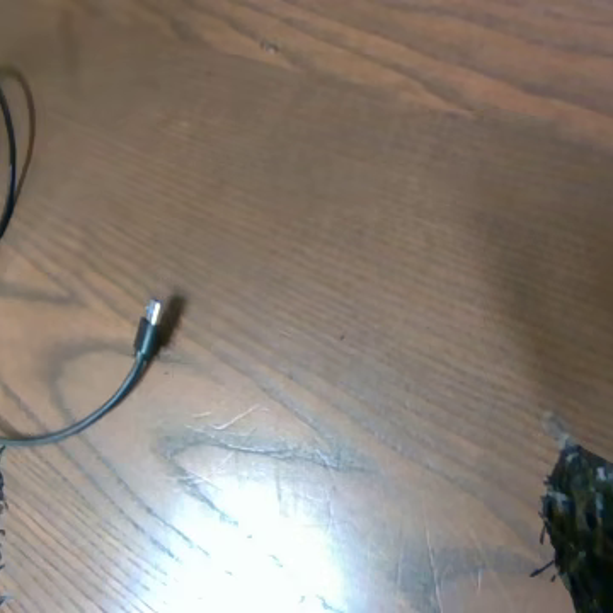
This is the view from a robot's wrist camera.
Should the TCP slide left or right to align with the black plug near (152, 315)? Answer: left
Suppose you drive the end effector forward by 0.11 metres. Would you still come up short of the black plug near (152, 315)? True or false? Answer: true
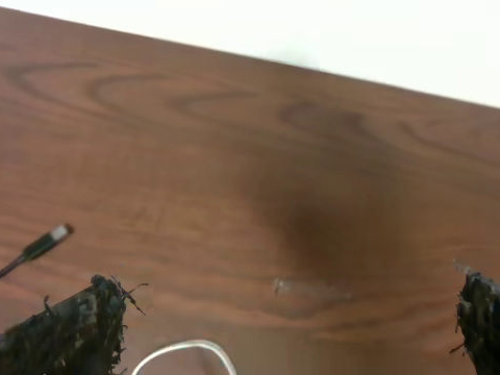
Should the TCP slide left or right to align with the black plug near (52, 239)? Answer: left
Suppose you drive the end effector forward by 0.4 metres. Would you still come up short of the black plug near (52, 239)? True or false? Answer: false
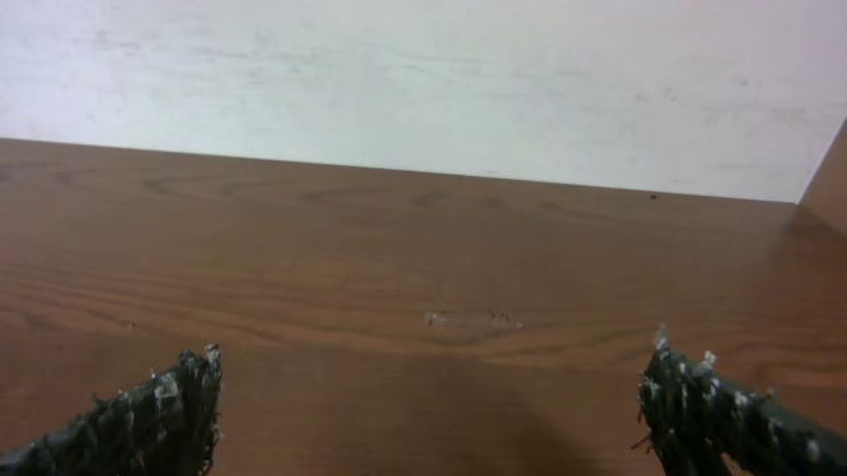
Should the TCP slide left or right to align with the faint pale scuff near (470, 317)? Answer: right
Suppose you drive the end effector forward by 0.5 metres. Would you still come up short of the faint pale scuff near (470, 317)? True or false? Answer: false
